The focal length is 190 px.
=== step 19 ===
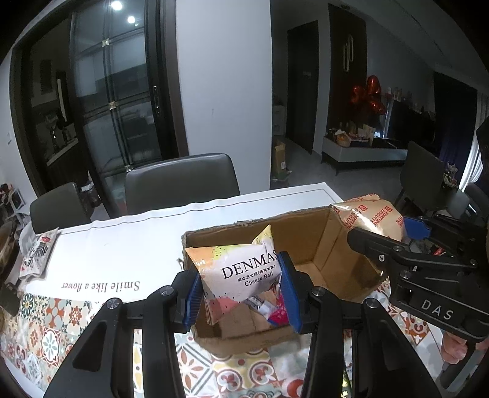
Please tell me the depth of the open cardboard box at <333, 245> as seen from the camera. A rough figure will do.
0.29 meters.
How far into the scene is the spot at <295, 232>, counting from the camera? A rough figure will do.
0.29 meters.
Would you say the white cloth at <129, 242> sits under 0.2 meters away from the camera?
No.
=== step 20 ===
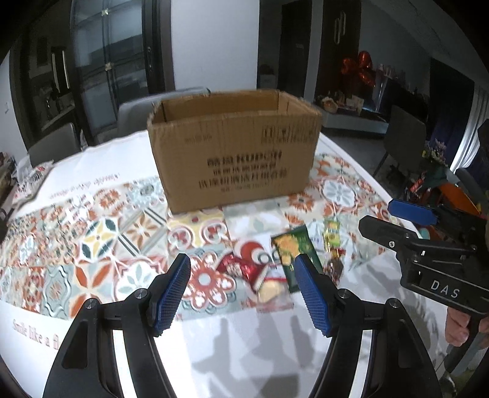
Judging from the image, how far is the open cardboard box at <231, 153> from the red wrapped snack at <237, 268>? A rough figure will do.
0.14 meters.
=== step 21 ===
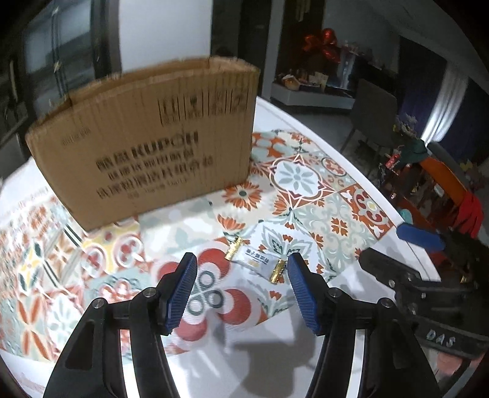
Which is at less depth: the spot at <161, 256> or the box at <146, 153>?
The box at <146, 153>.
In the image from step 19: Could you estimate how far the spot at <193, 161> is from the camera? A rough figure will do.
0.57 meters.
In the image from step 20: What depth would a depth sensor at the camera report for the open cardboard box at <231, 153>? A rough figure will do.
0.23 meters.
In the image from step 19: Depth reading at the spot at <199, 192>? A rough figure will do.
0.58 meters.
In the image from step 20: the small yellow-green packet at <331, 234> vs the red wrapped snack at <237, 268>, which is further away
The small yellow-green packet.
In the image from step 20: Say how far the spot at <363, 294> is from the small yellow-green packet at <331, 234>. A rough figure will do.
0.10 meters.
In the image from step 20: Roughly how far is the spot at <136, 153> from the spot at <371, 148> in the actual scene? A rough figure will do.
2.82 meters.
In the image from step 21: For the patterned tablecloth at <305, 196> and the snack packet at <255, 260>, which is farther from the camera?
The patterned tablecloth.
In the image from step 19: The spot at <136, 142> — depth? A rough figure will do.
1.15 meters.
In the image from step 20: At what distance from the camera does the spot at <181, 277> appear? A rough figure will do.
0.10 meters.
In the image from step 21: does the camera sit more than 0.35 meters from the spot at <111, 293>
No.
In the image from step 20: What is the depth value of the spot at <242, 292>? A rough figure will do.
0.21 meters.
